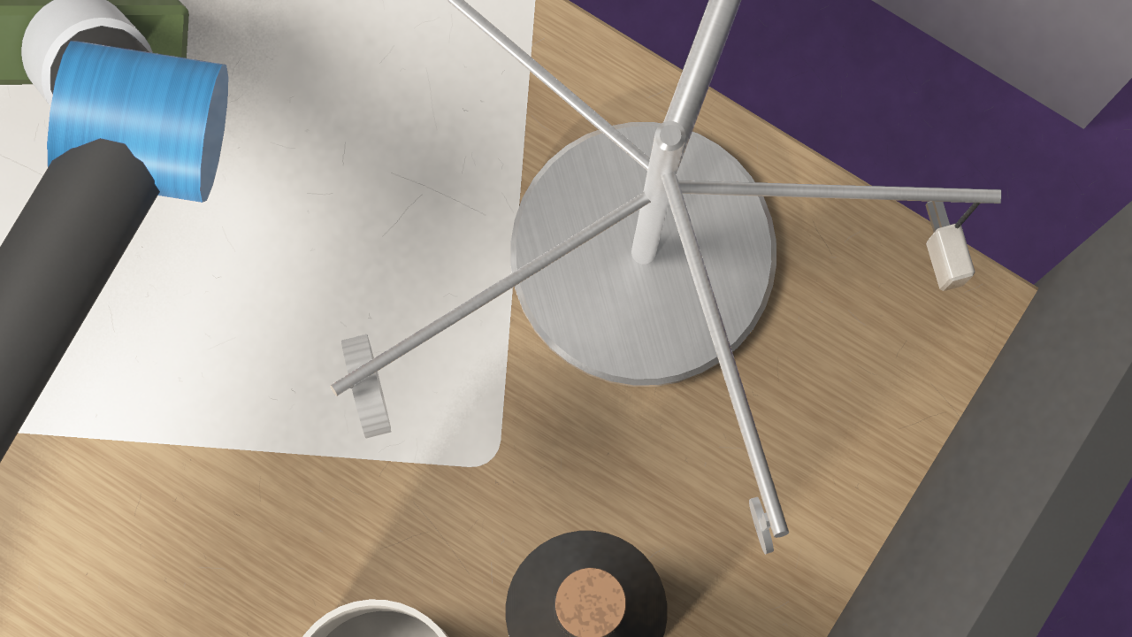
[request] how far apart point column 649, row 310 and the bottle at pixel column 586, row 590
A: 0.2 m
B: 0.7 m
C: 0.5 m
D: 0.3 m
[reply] D: 0.3 m
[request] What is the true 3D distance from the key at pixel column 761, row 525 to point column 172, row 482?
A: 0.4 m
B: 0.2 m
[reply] A: 0.4 m
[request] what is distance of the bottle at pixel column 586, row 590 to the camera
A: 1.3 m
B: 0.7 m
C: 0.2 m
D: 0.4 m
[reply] A: 1.3 m
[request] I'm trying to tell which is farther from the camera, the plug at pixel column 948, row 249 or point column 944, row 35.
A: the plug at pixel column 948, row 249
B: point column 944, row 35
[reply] B: point column 944, row 35
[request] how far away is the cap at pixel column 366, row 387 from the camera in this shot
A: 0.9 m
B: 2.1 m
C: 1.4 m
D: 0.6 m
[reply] C: 1.4 m
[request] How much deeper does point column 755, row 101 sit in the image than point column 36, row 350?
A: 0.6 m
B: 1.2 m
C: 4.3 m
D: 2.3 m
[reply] B: 1.2 m
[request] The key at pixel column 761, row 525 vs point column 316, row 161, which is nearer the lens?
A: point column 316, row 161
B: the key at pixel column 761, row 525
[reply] B: the key at pixel column 761, row 525
